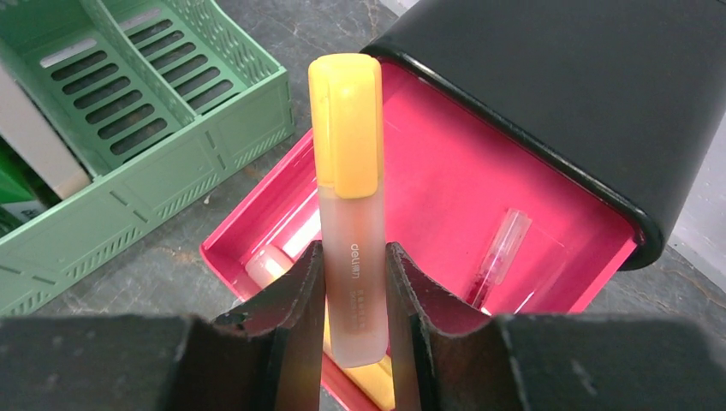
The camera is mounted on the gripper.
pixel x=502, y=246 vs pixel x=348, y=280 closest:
Pixel x=348, y=280.
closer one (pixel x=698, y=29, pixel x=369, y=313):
Pixel x=369, y=313.
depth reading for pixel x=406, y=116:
24.0 cm.
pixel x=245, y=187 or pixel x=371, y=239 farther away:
Pixel x=245, y=187.
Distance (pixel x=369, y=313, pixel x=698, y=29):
27.1 cm.
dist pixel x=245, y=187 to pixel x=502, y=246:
24.5 cm.
